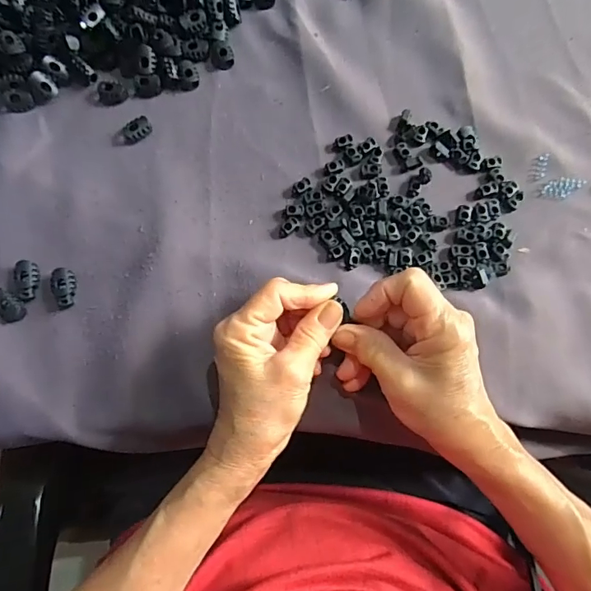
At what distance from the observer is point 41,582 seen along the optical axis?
32.6 cm

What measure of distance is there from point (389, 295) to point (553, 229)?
162 mm

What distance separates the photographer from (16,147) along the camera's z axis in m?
0.37

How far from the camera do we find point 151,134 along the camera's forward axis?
373 millimetres

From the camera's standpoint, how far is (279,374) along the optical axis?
25.5 centimetres

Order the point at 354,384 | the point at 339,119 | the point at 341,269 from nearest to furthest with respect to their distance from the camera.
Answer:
the point at 354,384 → the point at 341,269 → the point at 339,119

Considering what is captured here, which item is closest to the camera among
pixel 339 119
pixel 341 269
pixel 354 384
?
pixel 354 384

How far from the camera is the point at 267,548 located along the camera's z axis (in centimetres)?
30.0

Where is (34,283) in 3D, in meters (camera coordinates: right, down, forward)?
(-0.189, -0.009, 0.337)

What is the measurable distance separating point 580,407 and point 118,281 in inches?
13.11

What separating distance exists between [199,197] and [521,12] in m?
0.32

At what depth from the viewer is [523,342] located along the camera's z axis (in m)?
0.32

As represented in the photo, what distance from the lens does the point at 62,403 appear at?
318mm

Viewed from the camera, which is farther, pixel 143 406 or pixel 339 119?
pixel 339 119

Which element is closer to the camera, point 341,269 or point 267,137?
point 341,269

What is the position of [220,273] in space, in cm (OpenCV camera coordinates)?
(-5.4, -1.6, 33.5)

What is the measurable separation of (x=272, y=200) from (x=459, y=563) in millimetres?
294

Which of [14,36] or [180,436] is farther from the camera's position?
[14,36]

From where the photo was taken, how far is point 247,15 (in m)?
0.40

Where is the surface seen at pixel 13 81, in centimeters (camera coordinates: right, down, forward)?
(-23.1, -17.5, 38.1)

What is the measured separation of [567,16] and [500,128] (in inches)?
5.05

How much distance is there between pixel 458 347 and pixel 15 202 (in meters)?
0.33

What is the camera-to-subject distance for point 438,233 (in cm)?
34.4
